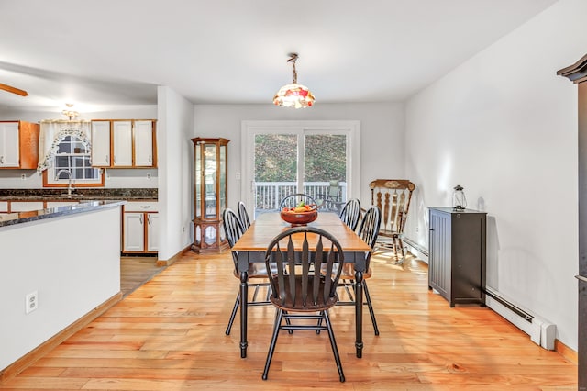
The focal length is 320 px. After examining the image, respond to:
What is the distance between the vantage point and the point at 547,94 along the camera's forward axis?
7.44 ft

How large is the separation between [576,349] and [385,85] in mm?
3395

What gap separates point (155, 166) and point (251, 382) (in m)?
3.92

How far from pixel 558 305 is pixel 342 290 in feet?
5.74

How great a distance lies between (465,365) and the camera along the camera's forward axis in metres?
2.02

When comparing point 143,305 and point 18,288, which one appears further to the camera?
point 143,305

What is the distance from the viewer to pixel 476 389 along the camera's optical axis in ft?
5.90

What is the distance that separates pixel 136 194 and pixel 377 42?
4289 mm

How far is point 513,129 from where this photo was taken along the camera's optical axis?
2627mm

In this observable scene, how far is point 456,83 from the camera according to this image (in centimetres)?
360

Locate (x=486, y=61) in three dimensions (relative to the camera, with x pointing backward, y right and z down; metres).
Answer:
(-3.01, 1.80, -1.26)

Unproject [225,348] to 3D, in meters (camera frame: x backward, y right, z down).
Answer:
(-2.21, -0.47, 1.05)

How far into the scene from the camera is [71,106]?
5176 millimetres

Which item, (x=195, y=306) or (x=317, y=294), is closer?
(x=317, y=294)

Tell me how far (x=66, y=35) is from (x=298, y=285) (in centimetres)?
283

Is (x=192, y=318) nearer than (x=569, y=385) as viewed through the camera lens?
No

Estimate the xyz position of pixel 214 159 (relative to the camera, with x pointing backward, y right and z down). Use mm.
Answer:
(-5012, -1234, -564)

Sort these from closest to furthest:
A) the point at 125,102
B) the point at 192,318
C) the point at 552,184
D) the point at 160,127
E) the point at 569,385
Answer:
the point at 569,385, the point at 552,184, the point at 192,318, the point at 160,127, the point at 125,102

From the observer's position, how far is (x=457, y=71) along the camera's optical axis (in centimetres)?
356

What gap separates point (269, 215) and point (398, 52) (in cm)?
212

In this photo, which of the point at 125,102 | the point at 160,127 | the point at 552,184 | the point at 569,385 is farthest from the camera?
the point at 125,102

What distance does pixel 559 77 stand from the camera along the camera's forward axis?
7.05 feet

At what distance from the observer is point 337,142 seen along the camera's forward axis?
5.38 m
